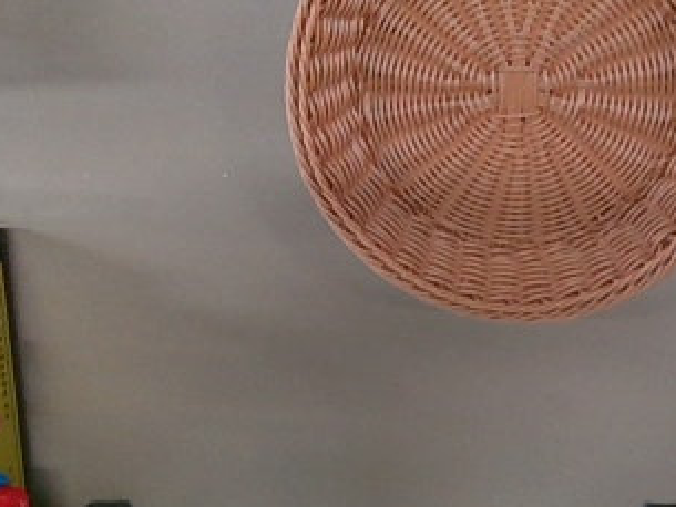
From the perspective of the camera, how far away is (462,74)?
561mm

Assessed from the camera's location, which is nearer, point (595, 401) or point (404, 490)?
point (595, 401)

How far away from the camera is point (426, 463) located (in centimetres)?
66.6

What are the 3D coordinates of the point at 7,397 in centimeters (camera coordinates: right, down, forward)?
(-24.7, 10.9, 69.3)

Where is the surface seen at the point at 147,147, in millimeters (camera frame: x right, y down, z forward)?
(-134, -77, 639)

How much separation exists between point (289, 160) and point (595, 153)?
214mm

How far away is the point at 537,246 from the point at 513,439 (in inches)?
6.32

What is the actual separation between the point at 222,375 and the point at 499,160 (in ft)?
0.898

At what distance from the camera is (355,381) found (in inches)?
25.94

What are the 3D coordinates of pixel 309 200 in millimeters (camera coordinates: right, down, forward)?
(-19, -38, 624)

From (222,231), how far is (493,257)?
0.200 metres

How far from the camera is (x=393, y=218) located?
0.587m

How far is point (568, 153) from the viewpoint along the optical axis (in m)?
0.561

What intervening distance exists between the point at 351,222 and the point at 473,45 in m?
0.141

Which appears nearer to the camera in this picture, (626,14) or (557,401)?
(626,14)

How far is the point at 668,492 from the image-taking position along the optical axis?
629 mm

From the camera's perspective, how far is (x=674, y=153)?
21.23 inches

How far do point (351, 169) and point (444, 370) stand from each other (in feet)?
0.564

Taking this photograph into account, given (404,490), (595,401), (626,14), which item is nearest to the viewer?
(626,14)

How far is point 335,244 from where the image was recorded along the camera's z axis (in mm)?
630

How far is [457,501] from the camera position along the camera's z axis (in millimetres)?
670

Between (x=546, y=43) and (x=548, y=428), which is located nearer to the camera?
(x=546, y=43)

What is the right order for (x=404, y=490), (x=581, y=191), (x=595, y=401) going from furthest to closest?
1. (x=404, y=490)
2. (x=595, y=401)
3. (x=581, y=191)
